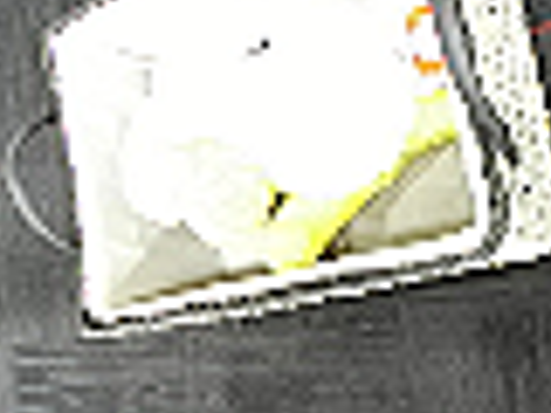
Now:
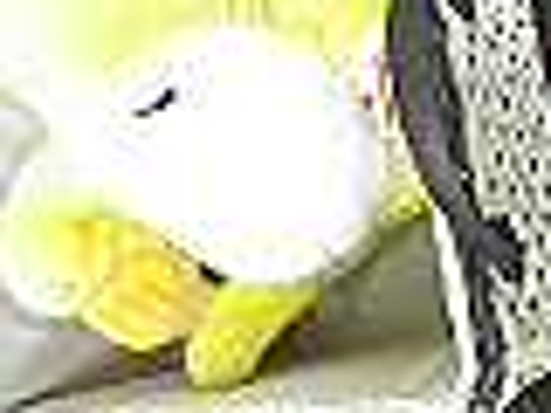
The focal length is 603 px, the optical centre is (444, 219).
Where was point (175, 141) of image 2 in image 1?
[269, 75]
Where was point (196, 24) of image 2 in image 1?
out of view
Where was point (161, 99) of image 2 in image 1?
[258, 47]
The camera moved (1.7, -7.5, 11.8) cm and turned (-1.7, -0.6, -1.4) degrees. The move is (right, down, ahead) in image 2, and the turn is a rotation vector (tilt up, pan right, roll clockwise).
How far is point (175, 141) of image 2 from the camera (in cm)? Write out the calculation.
Match in image 1: (269, 75)
Lens distortion: small
Without the rotation = (269, 75) rotated by (1.7, 0.6, 1.4) degrees = (278, 52)
Disparity in x = 278 - 175 = 103 px
Pixels from centre = 278 - 444 = -166 px
Depth = (focal length * move right - pixels from centre * move ahead) / disparity = (603 * 1.7 - (-166) * 11.8) / 103 = (1025.1 - (-1958.8)) / 103 = 2983.9 / 103 = 29.0 cm
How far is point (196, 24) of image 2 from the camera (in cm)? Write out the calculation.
Match in image 1: out of view, so can't triangulate
Depth: about 28.3 cm
